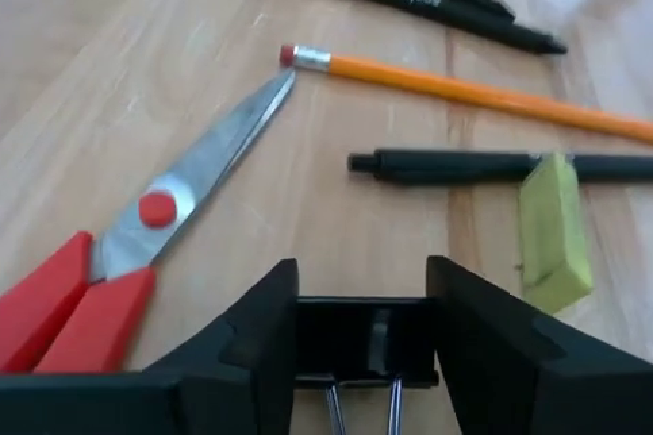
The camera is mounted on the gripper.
### Should the hand be moved left or right to match up with the yellow-green eraser at pixel (x=554, y=224)?
right

### With respect to the gripper, is the orange pencil at pixel (x=492, y=95) located on the left or on the right?
right

### how far the red-handled scissors at pixel (x=126, y=253) from gripper fingers
Report lengths in inches.
approximately 2.4 inches

### Compute the left/right, up/down and forward/back components of the move to the small black binder clip at pixel (x=364, y=339), in the hand frame. Report lengths in inches.
right: 0.0 inches, then down: 0.3 inches, then back: 0.7 inches

### Along the line the hand is pointing, how far ahead of the fingertips does the yellow-green eraser at pixel (x=554, y=224) lie in inches?
approximately 0.8 inches

### Suppose you drive the end effector forward by 2 inches. Would you still come up short of the orange pencil at pixel (x=492, y=95)?
yes

